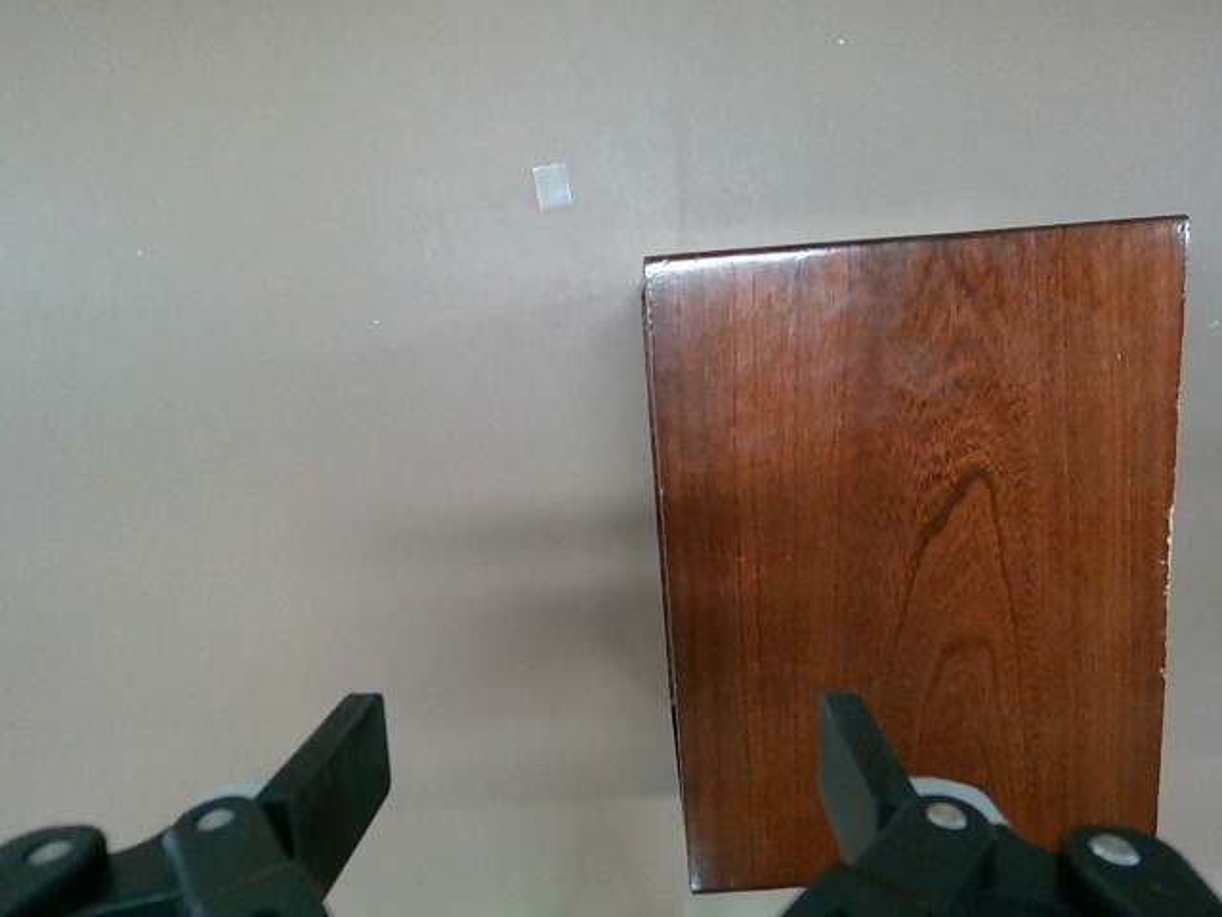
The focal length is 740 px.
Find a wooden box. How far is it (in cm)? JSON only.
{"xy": [917, 554], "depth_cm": 36.9}
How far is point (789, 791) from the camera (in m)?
0.39
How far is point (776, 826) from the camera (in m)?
0.40
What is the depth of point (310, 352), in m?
0.56
